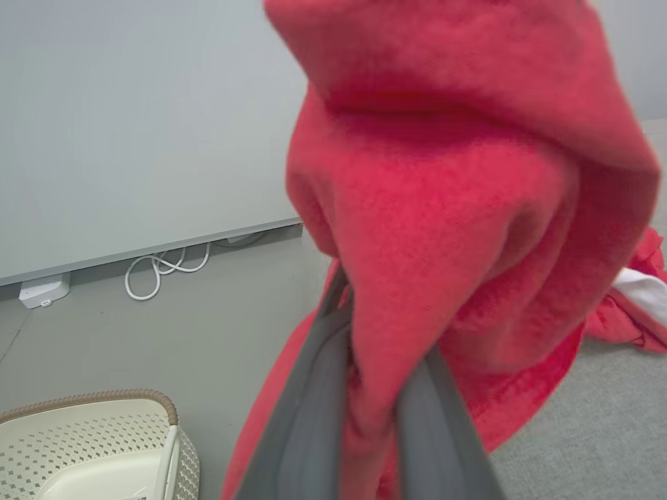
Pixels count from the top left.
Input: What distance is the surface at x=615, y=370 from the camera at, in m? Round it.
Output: 0.19 metres
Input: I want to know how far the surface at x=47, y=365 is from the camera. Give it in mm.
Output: 713 millimetres
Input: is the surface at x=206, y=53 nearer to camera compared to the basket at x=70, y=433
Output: nope
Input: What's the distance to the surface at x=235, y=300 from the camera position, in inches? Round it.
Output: 31 inches
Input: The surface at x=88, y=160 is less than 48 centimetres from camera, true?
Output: nope
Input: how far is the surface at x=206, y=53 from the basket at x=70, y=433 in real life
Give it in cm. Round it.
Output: 63 centimetres
